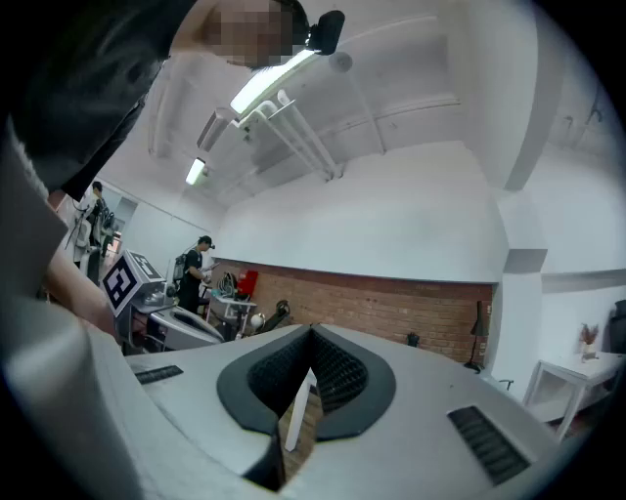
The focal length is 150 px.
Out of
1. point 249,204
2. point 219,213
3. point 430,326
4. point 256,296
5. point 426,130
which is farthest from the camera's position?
point 219,213

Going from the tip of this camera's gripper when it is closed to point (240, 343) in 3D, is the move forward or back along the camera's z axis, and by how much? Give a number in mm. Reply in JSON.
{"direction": "back", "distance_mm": 31}

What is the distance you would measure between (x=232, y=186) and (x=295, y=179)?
62.69 inches

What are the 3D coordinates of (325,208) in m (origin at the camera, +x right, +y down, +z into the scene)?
(0.142, -0.537, 1.840)

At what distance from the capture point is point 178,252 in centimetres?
285.6

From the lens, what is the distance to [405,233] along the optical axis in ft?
3.99

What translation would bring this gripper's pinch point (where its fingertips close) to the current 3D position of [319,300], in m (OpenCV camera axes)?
(0.067, 0.510, 1.514)

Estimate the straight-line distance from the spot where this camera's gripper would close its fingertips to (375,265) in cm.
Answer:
131.0

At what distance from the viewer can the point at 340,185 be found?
183.1 cm

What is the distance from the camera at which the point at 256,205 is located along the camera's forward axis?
2911 mm

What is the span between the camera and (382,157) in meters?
1.61

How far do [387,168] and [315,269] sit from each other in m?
1.47

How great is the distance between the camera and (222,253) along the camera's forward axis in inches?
123.06

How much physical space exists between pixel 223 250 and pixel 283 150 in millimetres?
2525

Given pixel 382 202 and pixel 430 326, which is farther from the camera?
pixel 382 202

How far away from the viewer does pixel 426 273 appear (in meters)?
1.02

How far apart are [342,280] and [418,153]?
1753mm

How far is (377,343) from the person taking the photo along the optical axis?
7.8 centimetres

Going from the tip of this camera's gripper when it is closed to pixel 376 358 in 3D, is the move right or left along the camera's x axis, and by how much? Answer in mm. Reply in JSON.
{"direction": "right", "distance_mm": 38}

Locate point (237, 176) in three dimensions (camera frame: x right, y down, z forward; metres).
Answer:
(-1.543, -1.497, 2.598)

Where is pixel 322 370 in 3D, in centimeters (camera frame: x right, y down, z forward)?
(0.6, 8.4, 8.7)

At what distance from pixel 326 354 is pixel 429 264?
1328 millimetres

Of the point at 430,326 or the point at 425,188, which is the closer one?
the point at 430,326

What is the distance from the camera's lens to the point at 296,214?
6.884 feet

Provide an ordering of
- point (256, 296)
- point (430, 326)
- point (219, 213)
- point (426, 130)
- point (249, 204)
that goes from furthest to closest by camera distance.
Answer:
point (219, 213), point (249, 204), point (256, 296), point (426, 130), point (430, 326)

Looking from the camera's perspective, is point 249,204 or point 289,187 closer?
point 289,187

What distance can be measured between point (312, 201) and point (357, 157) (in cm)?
90.4
